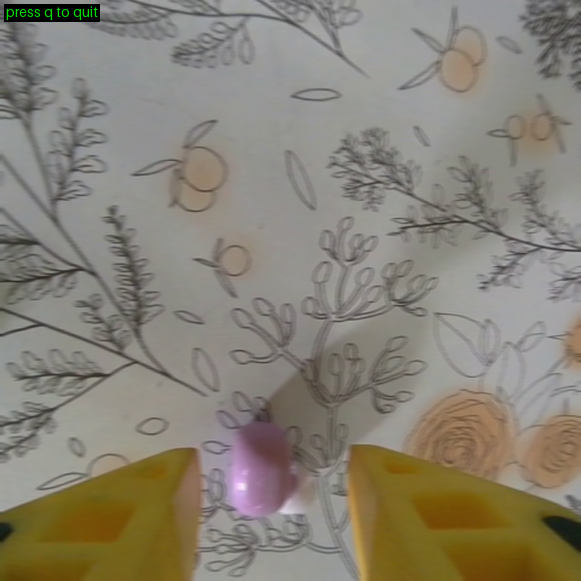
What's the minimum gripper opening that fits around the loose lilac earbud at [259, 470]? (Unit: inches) 0.6
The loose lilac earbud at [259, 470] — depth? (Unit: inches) 4.2
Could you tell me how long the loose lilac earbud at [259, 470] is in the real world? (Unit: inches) 0.8
